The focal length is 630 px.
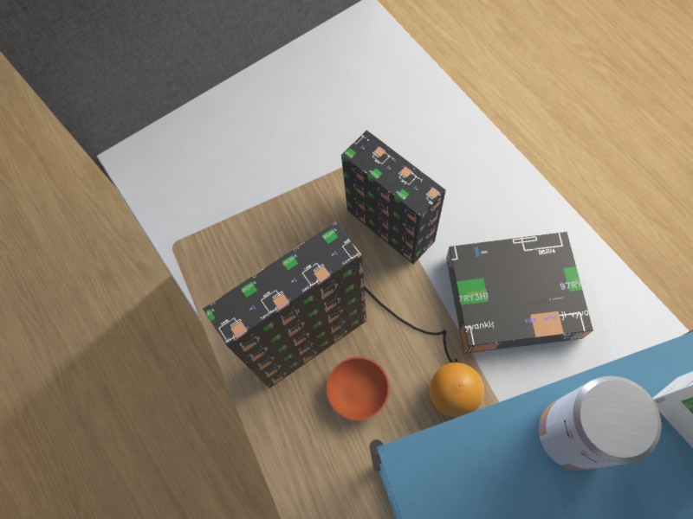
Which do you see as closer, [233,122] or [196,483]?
[233,122]

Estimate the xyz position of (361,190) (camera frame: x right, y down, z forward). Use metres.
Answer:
(0.024, -0.109, 0.988)

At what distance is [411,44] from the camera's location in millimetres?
1245

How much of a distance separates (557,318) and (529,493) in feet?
1.469

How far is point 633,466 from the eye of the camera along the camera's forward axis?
58.0cm

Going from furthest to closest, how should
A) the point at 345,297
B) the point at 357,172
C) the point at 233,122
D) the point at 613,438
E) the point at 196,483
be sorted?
1. the point at 196,483
2. the point at 233,122
3. the point at 357,172
4. the point at 345,297
5. the point at 613,438

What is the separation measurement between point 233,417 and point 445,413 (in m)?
0.818

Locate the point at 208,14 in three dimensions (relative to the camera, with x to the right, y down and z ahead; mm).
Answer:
(-238, -423, 1077)

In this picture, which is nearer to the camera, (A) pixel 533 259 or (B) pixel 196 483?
(A) pixel 533 259

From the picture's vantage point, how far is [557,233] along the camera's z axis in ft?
3.366

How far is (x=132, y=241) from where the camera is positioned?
1.807 meters

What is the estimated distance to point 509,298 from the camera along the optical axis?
0.990m

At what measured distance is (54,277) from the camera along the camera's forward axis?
5.838 feet

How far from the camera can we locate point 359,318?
100.0cm

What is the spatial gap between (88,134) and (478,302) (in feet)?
2.465

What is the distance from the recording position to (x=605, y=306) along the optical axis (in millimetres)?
1034

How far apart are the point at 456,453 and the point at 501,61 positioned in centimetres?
164.1

